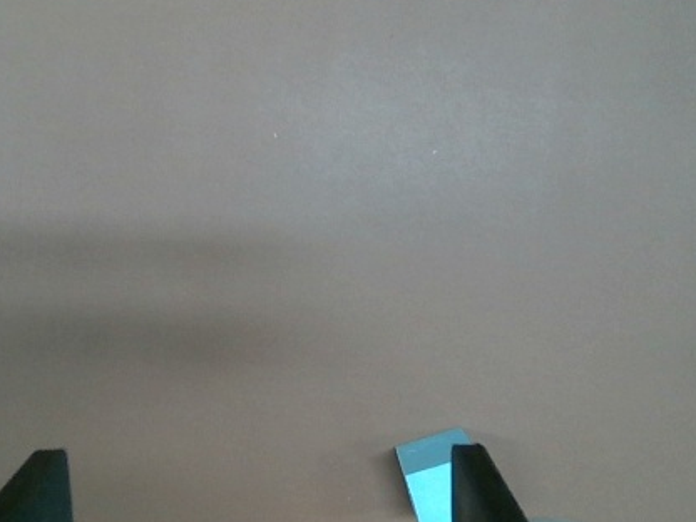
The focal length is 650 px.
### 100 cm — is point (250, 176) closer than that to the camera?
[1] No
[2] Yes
[2]

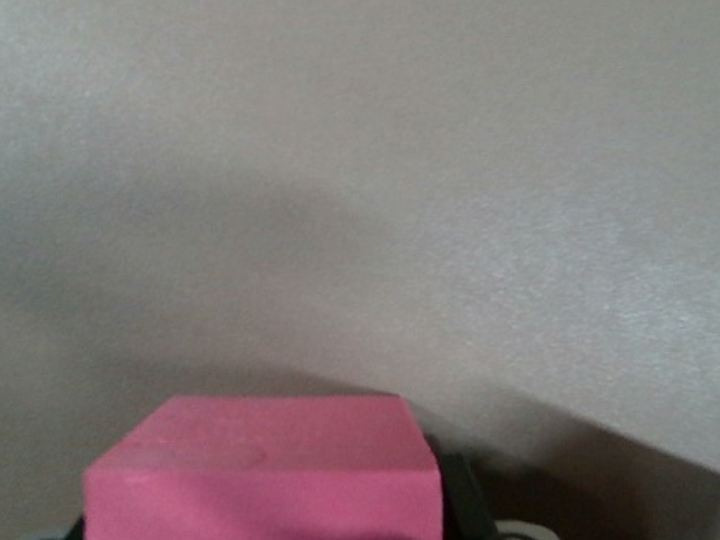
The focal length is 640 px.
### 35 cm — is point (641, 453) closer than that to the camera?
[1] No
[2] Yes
[2]

